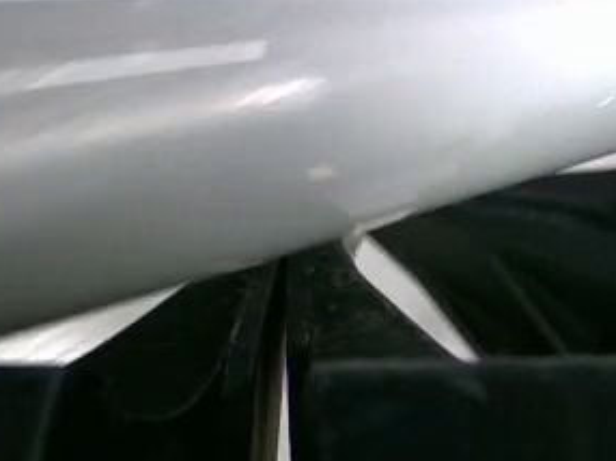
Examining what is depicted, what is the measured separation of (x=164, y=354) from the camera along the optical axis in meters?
0.085

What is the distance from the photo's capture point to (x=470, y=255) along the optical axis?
0.214 m

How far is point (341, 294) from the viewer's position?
10.1 cm

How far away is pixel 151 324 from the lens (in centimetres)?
9.3

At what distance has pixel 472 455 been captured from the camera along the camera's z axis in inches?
1.24
